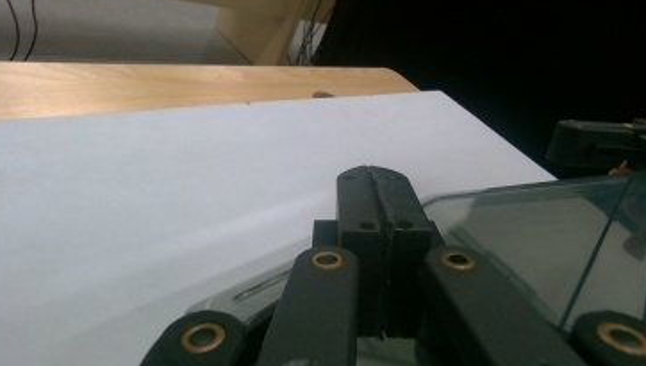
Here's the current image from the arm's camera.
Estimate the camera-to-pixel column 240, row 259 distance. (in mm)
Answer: 229 mm.
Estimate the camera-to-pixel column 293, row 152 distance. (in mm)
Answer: 340 mm.
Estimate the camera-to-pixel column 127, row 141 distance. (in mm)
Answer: 267 mm.
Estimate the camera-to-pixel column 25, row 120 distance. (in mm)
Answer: 245 mm.
